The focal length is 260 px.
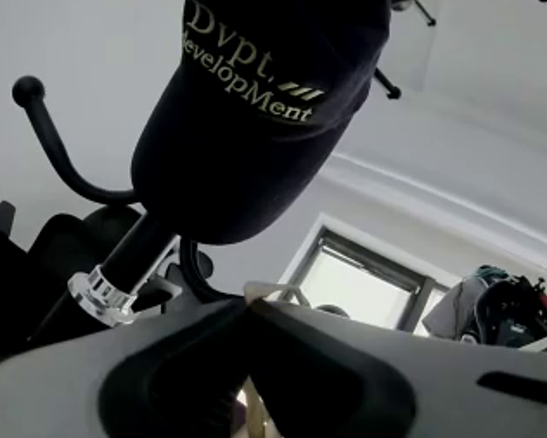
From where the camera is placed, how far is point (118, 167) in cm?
151.1

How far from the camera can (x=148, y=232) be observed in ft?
0.55

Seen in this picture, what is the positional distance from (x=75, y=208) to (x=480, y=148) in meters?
3.04

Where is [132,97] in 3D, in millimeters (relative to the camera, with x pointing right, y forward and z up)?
(-872, 1356, 735)

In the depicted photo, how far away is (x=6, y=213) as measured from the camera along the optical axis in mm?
729

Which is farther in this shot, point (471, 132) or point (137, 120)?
point (471, 132)

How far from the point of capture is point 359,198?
2.01 meters

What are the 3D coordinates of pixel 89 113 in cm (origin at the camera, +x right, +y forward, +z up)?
(-103.3, 116.8, 56.6)

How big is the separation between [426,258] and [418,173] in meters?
0.65

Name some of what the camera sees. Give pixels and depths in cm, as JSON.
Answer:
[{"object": "dark cap", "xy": [262, 89], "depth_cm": 10.9}]

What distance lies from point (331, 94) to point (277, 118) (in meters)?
0.03

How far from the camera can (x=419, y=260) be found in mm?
1772

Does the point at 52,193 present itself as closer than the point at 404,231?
Yes

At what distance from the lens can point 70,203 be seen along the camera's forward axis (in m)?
1.30

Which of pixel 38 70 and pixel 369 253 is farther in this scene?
pixel 369 253

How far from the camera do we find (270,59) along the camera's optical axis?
0.328 feet

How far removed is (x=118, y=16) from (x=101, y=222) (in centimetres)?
122.4

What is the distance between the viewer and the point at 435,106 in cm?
210.4
